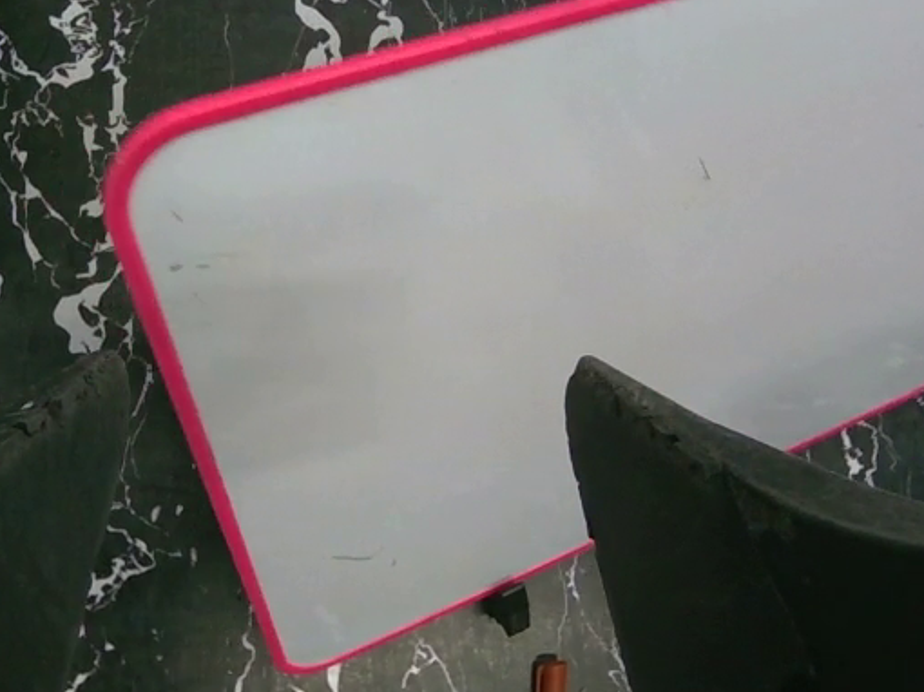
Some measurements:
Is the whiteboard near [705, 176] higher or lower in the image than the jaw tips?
higher

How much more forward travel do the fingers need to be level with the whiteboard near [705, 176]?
about 0.106 meters

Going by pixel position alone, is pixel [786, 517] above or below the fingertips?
below

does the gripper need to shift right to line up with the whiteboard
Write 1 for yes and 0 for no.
1

